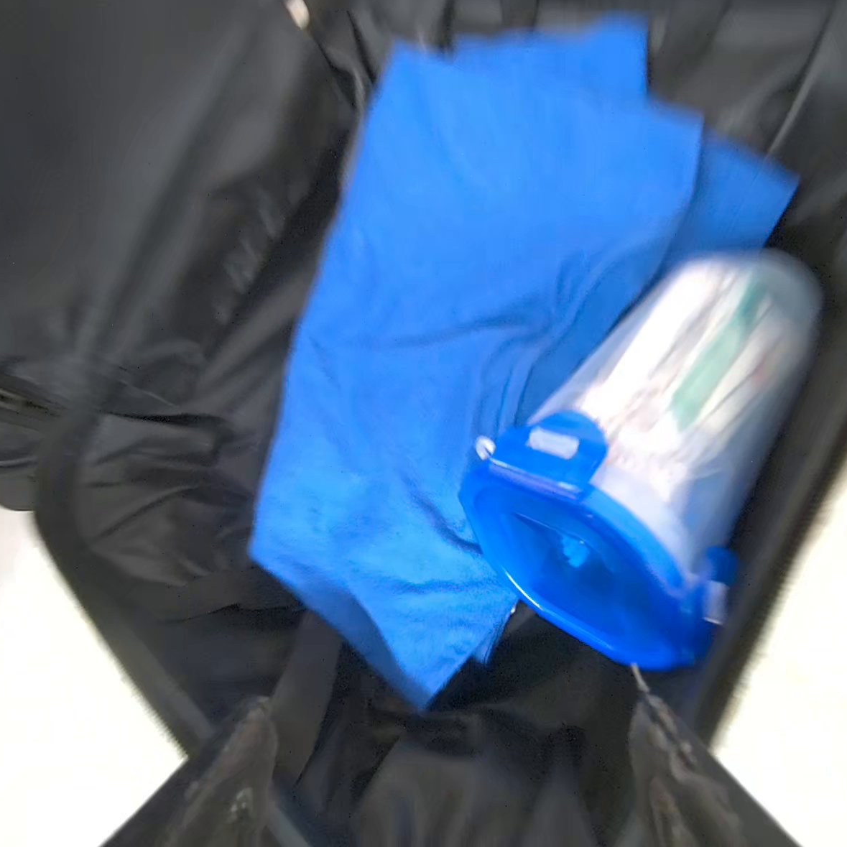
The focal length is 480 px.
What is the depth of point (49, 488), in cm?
26.2
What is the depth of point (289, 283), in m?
0.322
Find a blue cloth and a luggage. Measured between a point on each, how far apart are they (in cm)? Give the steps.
Blue cloth: at (519, 205), depth ≈ 22.9 cm
Luggage: at (64, 162), depth ≈ 26.9 cm
Offset across the image ≈ 24.9 cm
Depth offset = 26.9 - 22.9 = 4.0 cm
Straight-line distance = sqrt(offset across the image^2 + depth offset^2) = sqrt(24.9^2 + 4.0^2) = 25.2 cm
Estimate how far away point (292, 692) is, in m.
0.194
